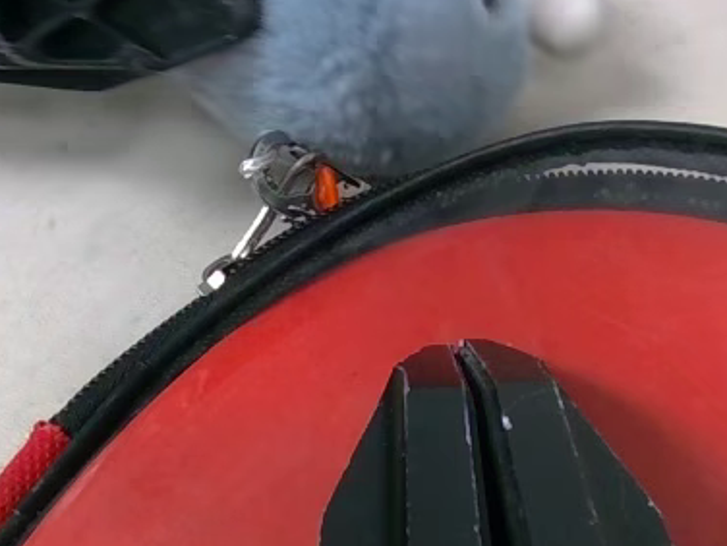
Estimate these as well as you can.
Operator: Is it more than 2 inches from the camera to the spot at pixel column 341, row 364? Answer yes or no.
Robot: yes
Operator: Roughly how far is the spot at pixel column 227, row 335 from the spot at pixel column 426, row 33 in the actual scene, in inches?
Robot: 2.3 inches
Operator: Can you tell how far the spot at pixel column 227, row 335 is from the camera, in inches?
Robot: 4.7 inches
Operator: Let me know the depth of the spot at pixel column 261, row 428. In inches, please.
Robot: 4.2 inches
